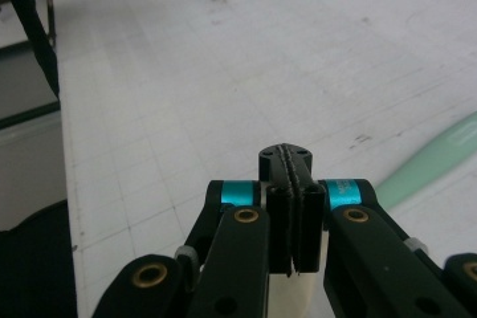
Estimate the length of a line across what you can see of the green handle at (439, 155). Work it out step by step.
Real size ≈ 1.9 cm
Edge pixels: (430, 141), (449, 169)
Size in the image = √((449 − 430)² + (169 − 141)²) = 34 px
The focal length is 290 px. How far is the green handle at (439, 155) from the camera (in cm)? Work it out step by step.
Distance = focal length × real size ÷ size in the image = 290 × 1.9 ÷ 34 = 16.2 cm
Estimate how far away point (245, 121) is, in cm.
18.4
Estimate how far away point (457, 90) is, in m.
0.185
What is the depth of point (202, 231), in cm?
7.5
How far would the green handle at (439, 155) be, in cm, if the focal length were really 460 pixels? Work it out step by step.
Distance = focal length × real size ÷ size in the image = 460 × 1.9 ÷ 34 = 25.7 cm
